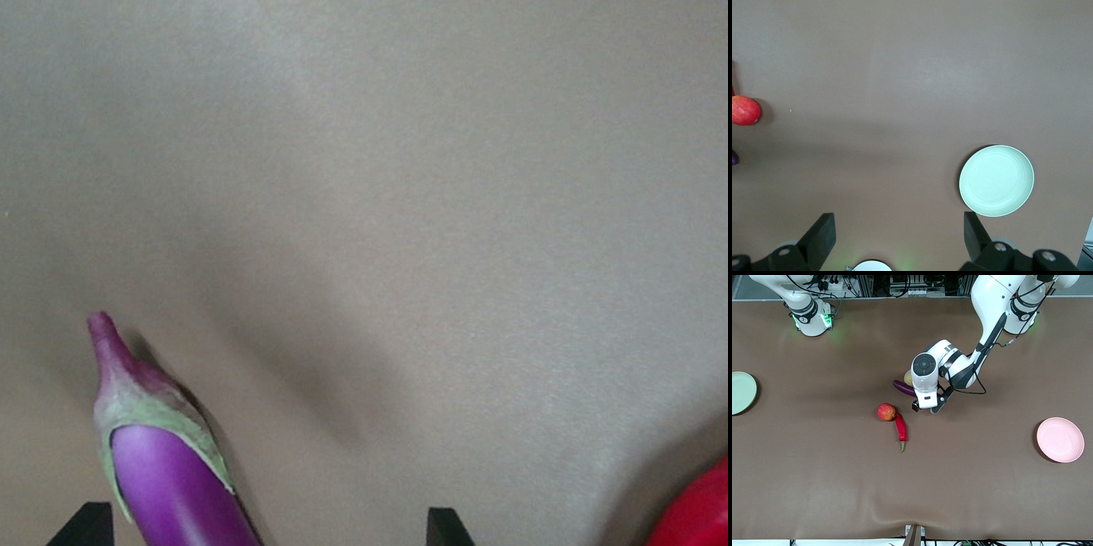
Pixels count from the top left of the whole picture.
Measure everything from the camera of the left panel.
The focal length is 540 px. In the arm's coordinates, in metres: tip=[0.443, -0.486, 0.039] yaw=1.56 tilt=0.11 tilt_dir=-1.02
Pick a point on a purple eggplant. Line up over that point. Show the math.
Purple eggplant: pixel (191, 537)
Going straight down, the gripper lands at: (289, 476)
Error right in the image ≈ -0.028 m
Error up in the image ≈ -0.005 m
Image right, in the arm's axes = (cos(yaw), sin(yaw)) = (cos(1.56), sin(1.56)) = (0.011, 1.000)
Image up, in the arm's axes = (-sin(yaw), cos(yaw)) = (-1.000, 0.011)
Move = error right × image right + error up × image up = -0.028 × (0.011, 1.000) + (-0.005) × (-1.000, 0.011) = (0.005, -0.028) m
New position = tip + move = (0.443, -0.486) + (0.005, -0.028) = (0.448, -0.514) m
Length of the move = √(0.005² + (-0.028)²) = 0.028 m
Lined up before moving (within 0.02 m)? 0.028 ≥ 0.02, so no
